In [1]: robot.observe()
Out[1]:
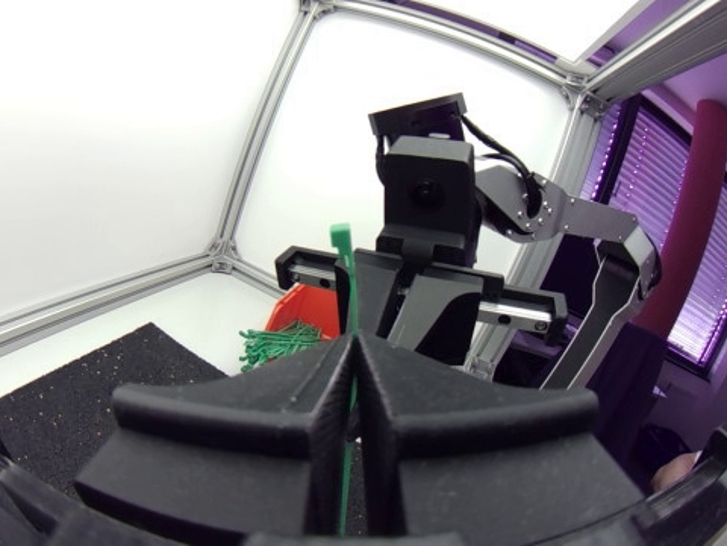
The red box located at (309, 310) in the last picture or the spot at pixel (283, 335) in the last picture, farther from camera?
the red box located at (309, 310) in the last picture
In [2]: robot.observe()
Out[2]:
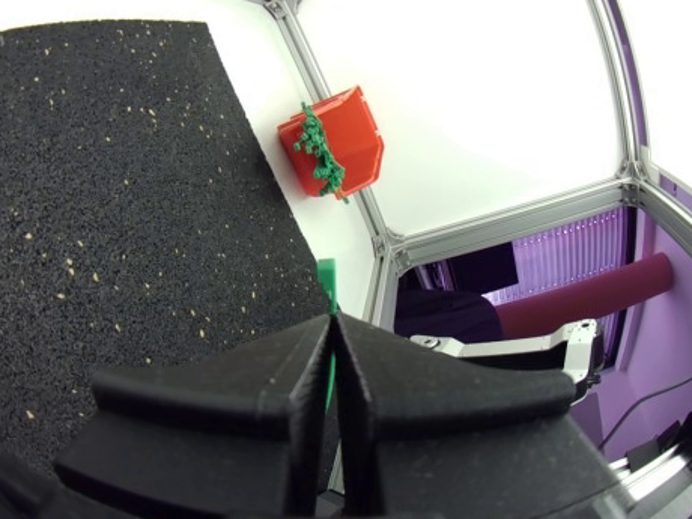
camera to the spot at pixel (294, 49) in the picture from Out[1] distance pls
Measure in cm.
70.7 centimetres
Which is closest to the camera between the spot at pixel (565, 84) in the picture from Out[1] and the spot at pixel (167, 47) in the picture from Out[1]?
the spot at pixel (167, 47) in the picture from Out[1]
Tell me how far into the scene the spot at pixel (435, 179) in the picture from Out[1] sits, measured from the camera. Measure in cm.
15.9 centimetres
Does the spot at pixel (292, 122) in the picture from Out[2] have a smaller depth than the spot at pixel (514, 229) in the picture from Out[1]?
nope
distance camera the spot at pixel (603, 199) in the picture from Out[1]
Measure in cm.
213.8 centimetres
